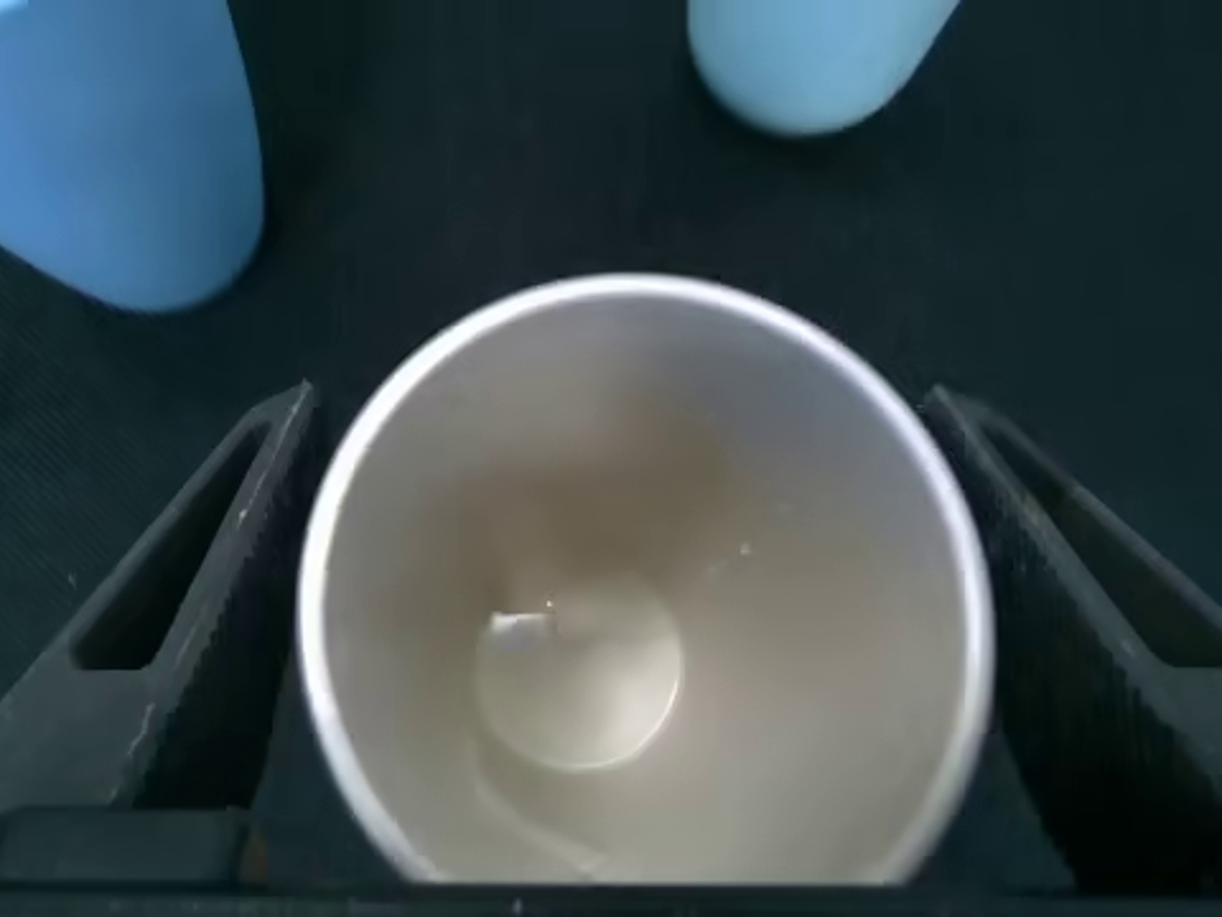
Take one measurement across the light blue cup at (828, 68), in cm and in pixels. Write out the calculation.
True span ≈ 5.6 cm
Endpoints: (698, 68), (915, 68)
Span in pixels = 915 - 698 = 217 px
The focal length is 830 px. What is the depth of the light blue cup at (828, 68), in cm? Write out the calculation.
Distance from the camera = focal length · true span / span in pixels = 830 · 5.6 / 217 = 21.4 cm
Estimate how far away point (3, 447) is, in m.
0.201
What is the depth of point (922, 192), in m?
0.231
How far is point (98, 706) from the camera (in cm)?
7.4
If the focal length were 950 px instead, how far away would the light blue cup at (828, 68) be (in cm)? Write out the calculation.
Distance from the camera = focal length · true span / span in pixels = 950 · 5.6 / 217 = 24.5 cm
